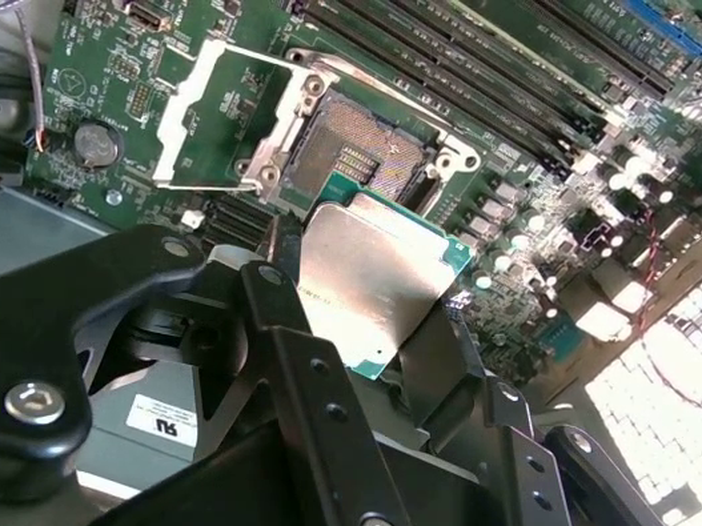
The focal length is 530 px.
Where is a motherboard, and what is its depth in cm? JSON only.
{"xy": [497, 149], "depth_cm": 24.9}
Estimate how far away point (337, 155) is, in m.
0.250
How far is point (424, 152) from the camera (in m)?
0.248
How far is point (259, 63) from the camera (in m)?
0.230
